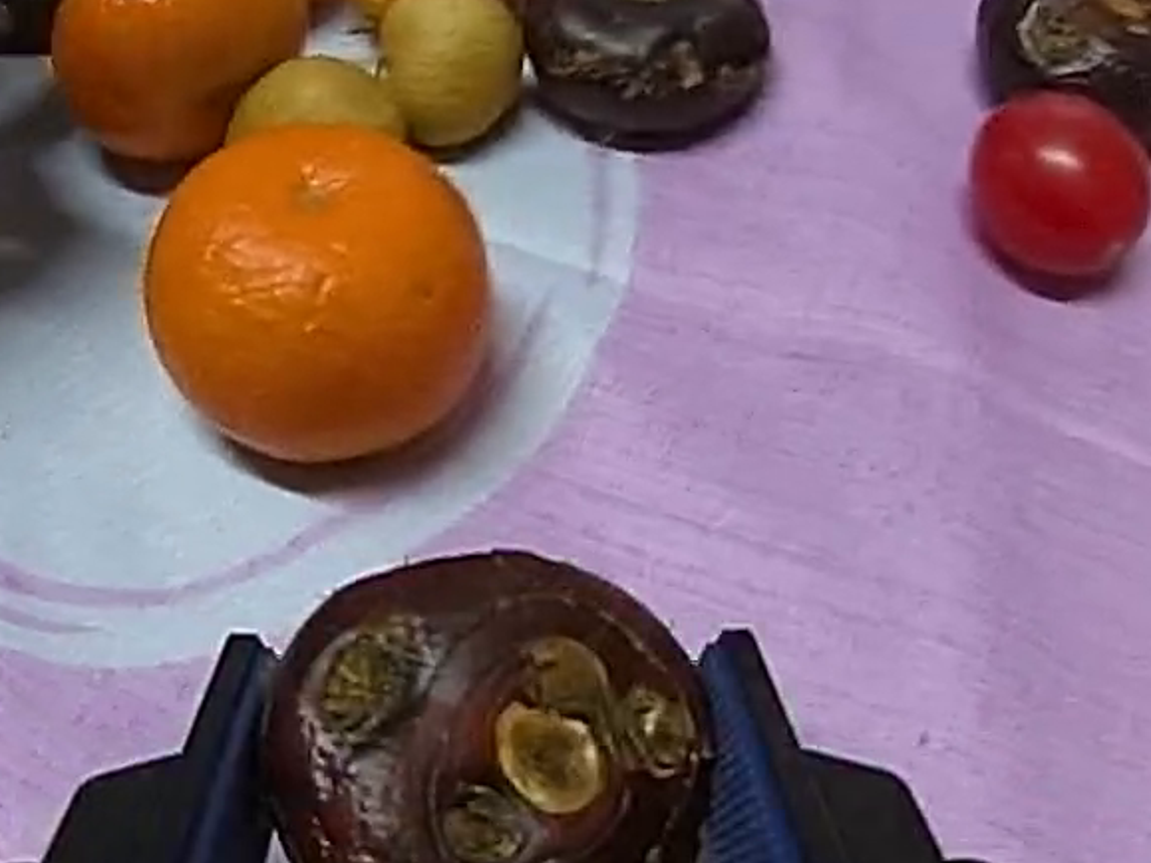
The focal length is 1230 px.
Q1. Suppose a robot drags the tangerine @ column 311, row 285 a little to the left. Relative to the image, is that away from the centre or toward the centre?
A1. Away from the centre

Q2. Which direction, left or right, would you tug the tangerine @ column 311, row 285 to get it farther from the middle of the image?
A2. Left

